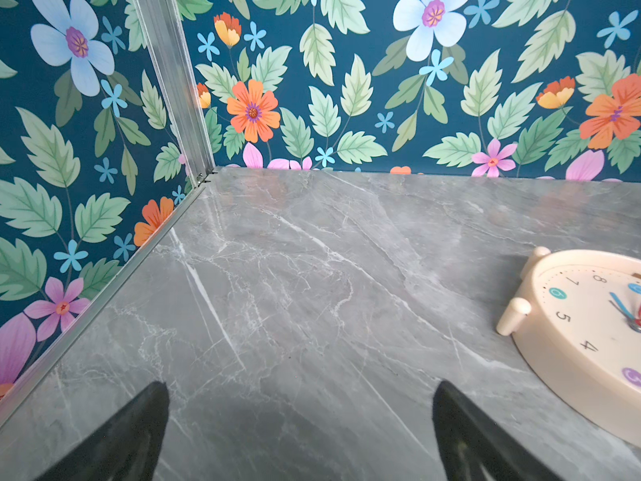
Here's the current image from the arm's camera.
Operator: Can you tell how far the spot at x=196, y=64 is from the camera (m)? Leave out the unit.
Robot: 0.414
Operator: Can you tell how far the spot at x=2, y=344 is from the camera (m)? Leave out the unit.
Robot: 0.209
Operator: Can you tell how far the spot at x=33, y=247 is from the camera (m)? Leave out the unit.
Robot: 0.233
